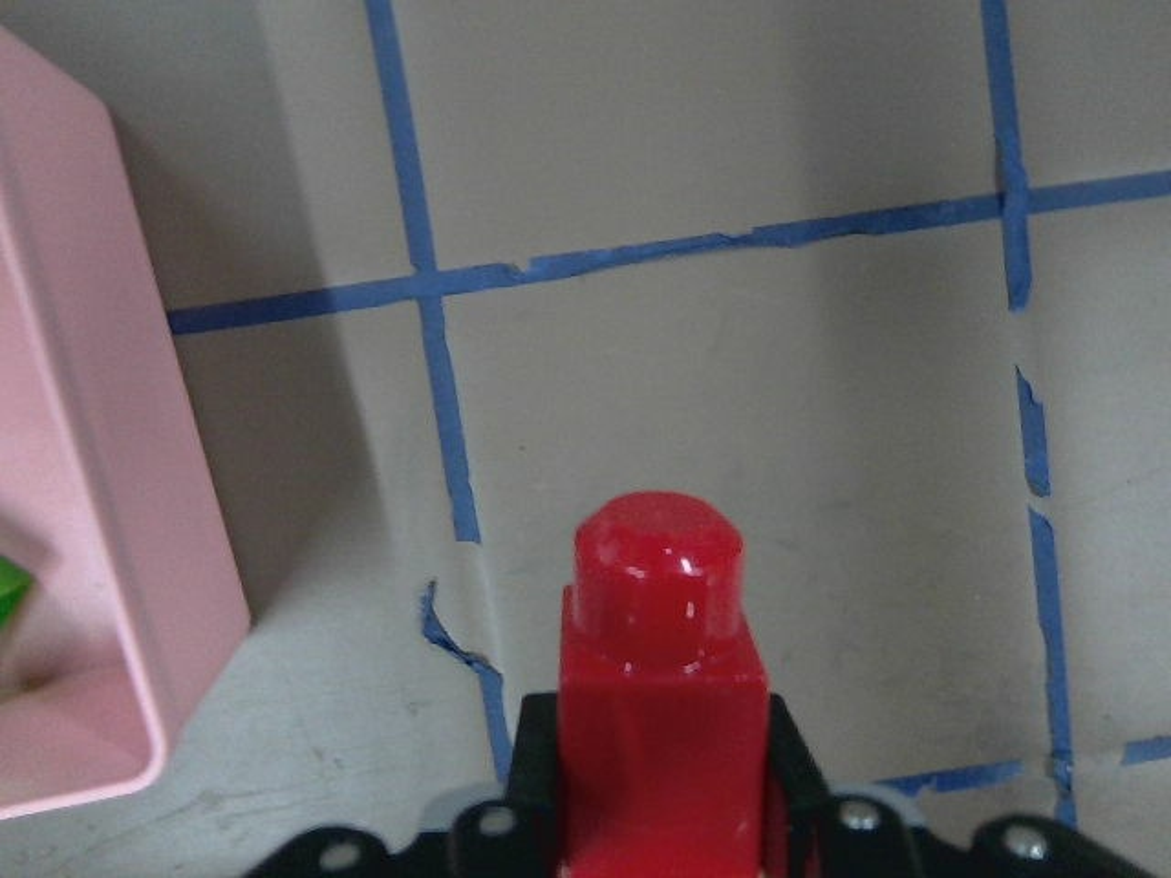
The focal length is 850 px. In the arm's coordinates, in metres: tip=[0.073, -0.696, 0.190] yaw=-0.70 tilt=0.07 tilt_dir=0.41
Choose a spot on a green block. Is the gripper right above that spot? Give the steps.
Green block: at (13, 580)
Going straight down, the gripper lands at: (651, 745)
Error right in the image: about -0.234 m
Error up in the image: about -0.002 m
Image right, in the arm's axes = (cos(yaw), sin(yaw)) = (cos(-0.70), sin(-0.70)) = (0.765, -0.644)
Image up, in the arm's axes = (-sin(yaw), cos(yaw)) = (0.644, 0.765)
Move = error right * image right + error up * image up = -0.234 * (0.765, -0.644) + (-0.002) * (0.644, 0.765) = (-0.180, 0.149) m
Target = tip + move = (0.073, -0.696) + (-0.180, 0.149) = (-0.107, -0.547) m
Distance to move = sqrt((-0.180)^2 + 0.149^2) = 0.234 m
Lined up (within 0.02 m)? 0.234 >= 0.02, so no
